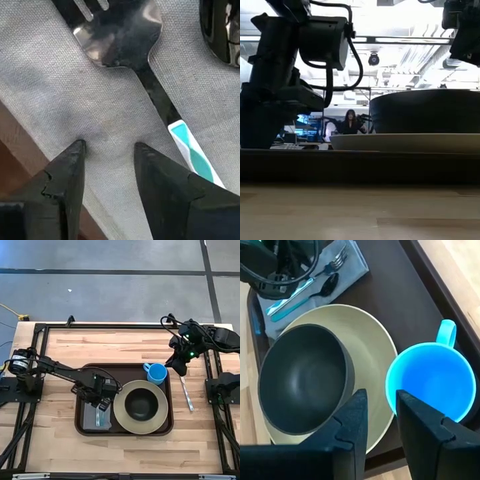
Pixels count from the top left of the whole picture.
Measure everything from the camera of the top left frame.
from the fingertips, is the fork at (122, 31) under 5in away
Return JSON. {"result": true}
